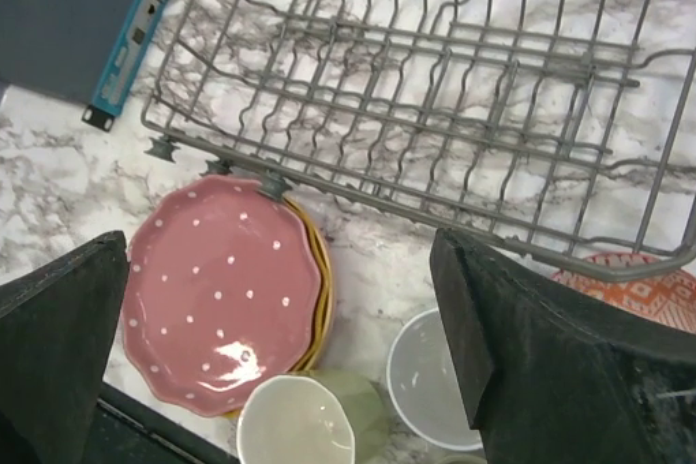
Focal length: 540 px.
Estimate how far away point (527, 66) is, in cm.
44.0
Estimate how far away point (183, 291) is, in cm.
47.5
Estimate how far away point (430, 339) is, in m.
0.35
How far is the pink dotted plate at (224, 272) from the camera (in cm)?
43.8
